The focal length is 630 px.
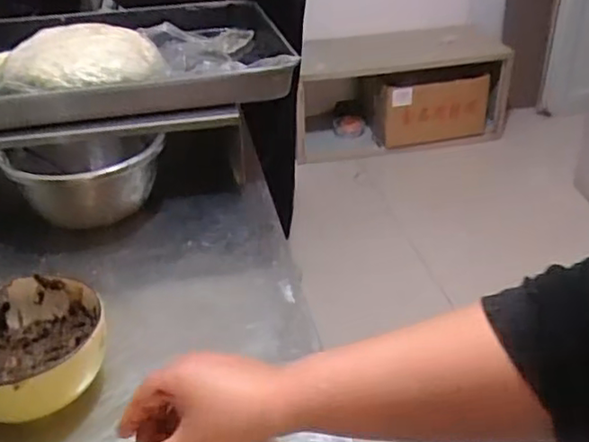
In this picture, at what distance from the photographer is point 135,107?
750mm

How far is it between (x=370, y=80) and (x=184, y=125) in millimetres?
2036

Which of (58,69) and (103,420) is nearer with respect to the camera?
(103,420)

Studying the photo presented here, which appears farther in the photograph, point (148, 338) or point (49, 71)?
point (49, 71)

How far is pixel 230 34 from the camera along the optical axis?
1016mm

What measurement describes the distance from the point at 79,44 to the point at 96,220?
26.1 centimetres

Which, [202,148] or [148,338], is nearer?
[148,338]

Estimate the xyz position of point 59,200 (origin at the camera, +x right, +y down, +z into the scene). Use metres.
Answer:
(-0.261, -0.023, 0.694)

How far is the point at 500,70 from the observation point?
9.064 ft

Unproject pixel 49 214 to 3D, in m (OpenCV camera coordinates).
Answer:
(-0.284, -0.008, 0.720)

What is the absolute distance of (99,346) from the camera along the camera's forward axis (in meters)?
0.49

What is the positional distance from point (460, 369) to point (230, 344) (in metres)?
0.25

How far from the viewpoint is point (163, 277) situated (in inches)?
25.72

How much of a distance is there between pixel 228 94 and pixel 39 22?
46.4cm

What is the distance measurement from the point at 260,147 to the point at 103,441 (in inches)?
18.77

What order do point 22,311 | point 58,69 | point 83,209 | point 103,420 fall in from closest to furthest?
1. point 103,420
2. point 22,311
3. point 83,209
4. point 58,69

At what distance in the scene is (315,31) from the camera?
282.5 centimetres

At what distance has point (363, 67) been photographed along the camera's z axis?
270.3 cm

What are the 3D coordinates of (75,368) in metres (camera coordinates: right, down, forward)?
(-0.169, 0.113, 0.483)

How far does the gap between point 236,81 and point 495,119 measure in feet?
7.50

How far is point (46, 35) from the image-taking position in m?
0.84

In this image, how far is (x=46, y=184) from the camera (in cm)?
67.3

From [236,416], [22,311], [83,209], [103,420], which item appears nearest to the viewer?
[236,416]
